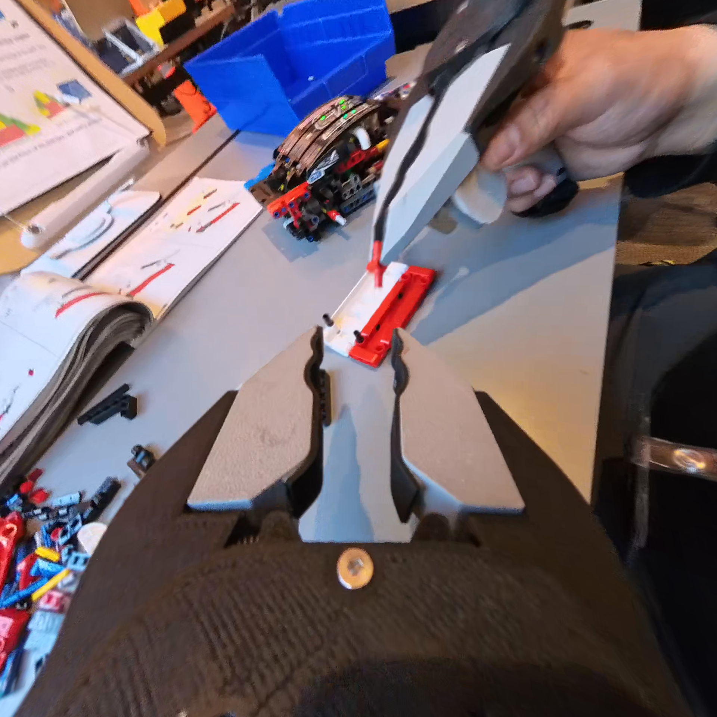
### Need depth of the blue bin at (295, 66) from the camera. A rough figure will do.
61 cm

### Need depth of the black angled beam at (108, 407) from the camera. A rough figure will do.
25 cm

### Need depth of the red pin at (376, 264) from the camera. A rough figure will do.
16 cm

### Need depth of the open instruction booklet at (116, 279) from the camera. A rough figure will do.
37 cm

### Need depth of the partly built car model at (329, 170) from the camera. A rough figure will do.
27 cm

### Need depth of the spot at (376, 148) from the camera. A rough figure will do.
31 cm

### From the camera, how far is the spot at (134, 475)? A rough figure will do.
21 cm

### Which one is closer up, the spot at (156, 0) or the spot at (328, 288)?
the spot at (328, 288)

